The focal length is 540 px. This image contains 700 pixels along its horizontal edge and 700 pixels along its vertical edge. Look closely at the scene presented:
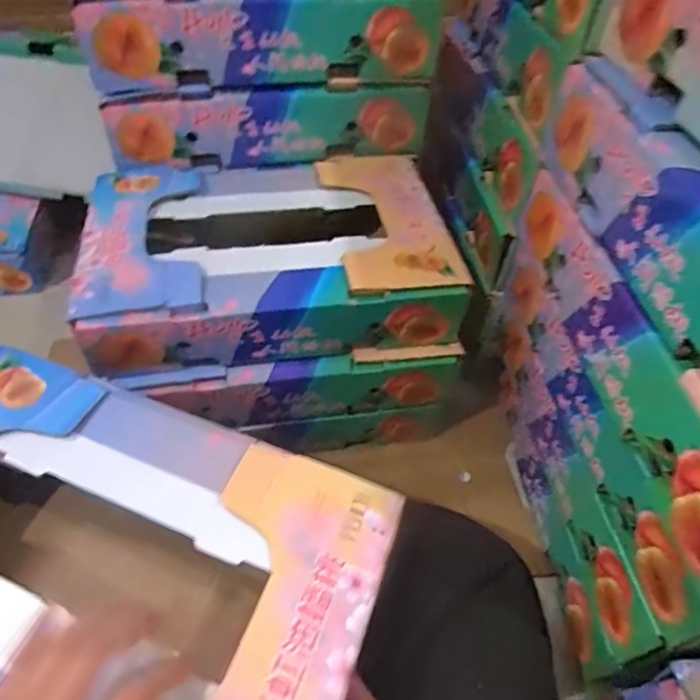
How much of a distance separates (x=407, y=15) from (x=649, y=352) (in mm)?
448

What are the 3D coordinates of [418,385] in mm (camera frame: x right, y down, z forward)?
(82, 42, 656)

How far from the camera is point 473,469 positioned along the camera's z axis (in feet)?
2.418

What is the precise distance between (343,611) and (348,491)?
0.279 feet

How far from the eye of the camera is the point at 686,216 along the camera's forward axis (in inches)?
14.09

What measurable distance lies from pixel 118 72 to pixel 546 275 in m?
0.498

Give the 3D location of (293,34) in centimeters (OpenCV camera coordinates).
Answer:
(-6.3, -34.9, 57.8)

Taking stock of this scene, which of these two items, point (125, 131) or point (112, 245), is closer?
point (112, 245)

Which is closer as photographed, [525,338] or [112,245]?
[112,245]

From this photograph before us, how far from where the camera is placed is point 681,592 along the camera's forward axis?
414mm

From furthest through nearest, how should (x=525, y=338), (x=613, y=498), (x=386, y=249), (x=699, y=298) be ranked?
(x=525, y=338)
(x=386, y=249)
(x=613, y=498)
(x=699, y=298)

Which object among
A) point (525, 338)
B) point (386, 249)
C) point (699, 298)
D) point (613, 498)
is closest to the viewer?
point (699, 298)

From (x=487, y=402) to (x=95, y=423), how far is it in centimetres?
52.8

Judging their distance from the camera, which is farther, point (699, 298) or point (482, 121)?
point (482, 121)

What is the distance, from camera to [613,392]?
1.478 ft

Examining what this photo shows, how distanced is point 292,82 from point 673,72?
38.9 centimetres

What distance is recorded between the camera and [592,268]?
470 millimetres

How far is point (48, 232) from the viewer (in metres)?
0.870

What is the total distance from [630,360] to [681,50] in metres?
0.224

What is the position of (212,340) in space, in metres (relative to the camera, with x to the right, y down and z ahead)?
(-0.140, -0.010, 0.539)

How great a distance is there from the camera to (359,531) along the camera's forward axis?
394 mm

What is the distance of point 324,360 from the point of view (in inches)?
23.58

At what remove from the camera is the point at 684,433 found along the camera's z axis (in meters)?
0.378
